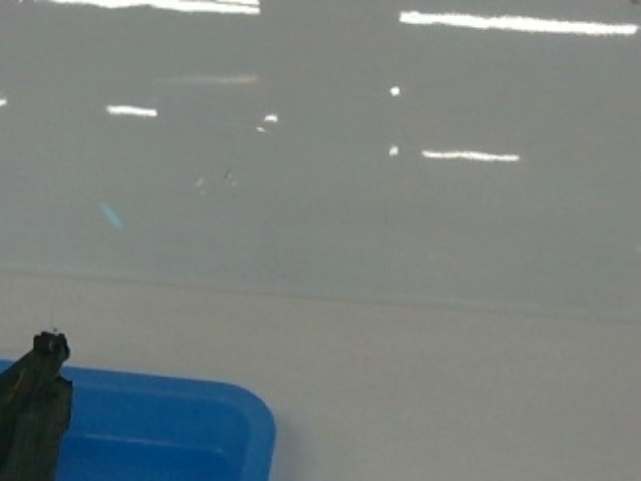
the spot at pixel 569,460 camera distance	0.451 meters.
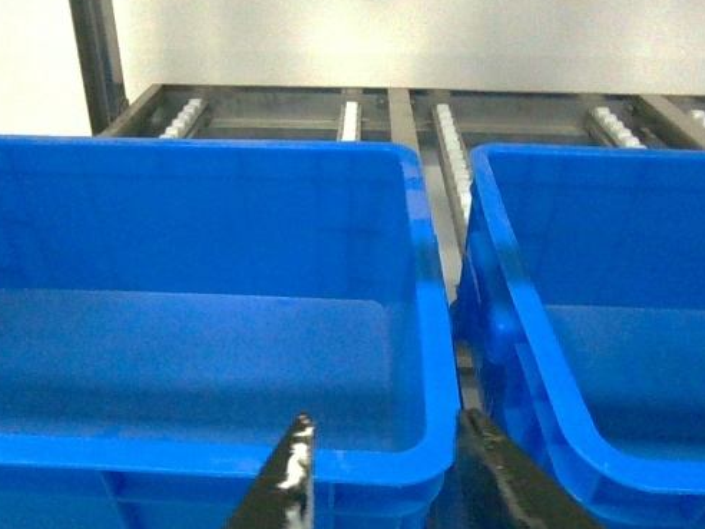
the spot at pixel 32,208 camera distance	0.502 meters.
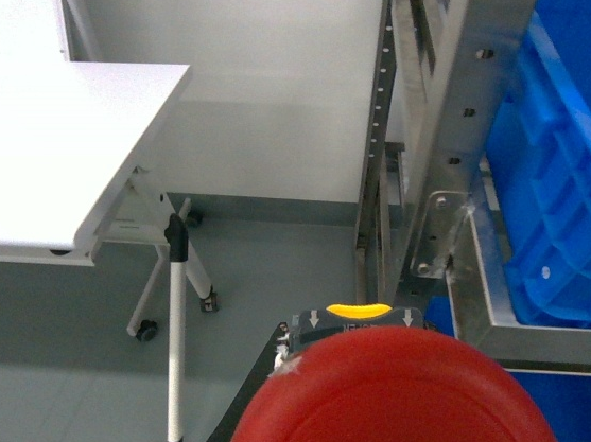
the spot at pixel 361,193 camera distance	1.192 meters.
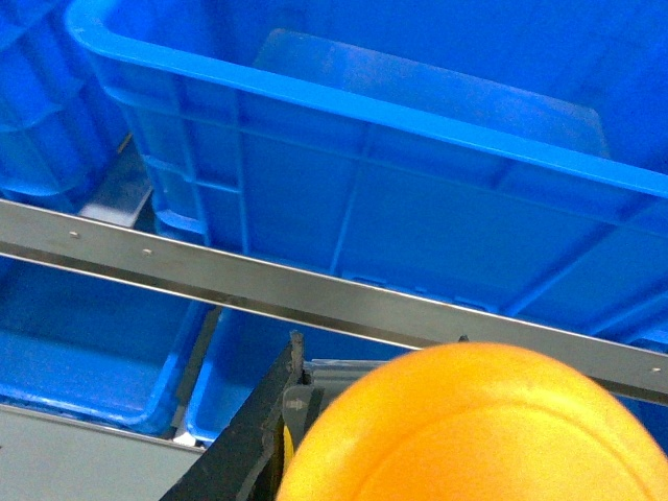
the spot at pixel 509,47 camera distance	0.448 meters.
